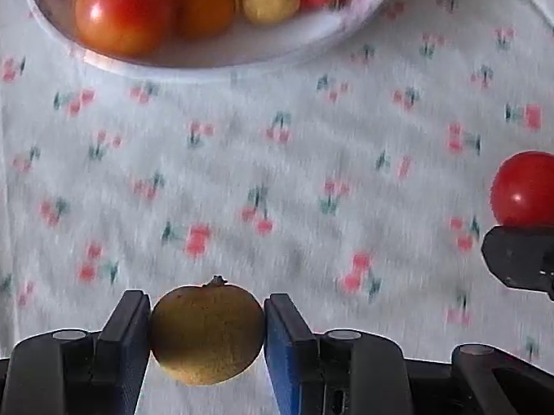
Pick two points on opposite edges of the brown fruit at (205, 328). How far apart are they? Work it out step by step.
Actual span ≈ 2.5 cm
Edges: (193, 286), (222, 381)
Span in pixels = √((222 − 193)² + (381 − 286)²) = 99 px
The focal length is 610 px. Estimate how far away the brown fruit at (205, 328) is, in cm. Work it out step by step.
Depth = focal length × actual span / span in pixels = 610 × 2.5 / 99 = 15.4 cm
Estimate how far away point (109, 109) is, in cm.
27.2
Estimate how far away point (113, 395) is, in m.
0.104
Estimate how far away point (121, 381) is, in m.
0.106
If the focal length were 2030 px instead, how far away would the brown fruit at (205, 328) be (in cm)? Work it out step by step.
Depth = focal length × actual span / span in pixels = 2030 × 2.5 / 99 = 51.3 cm
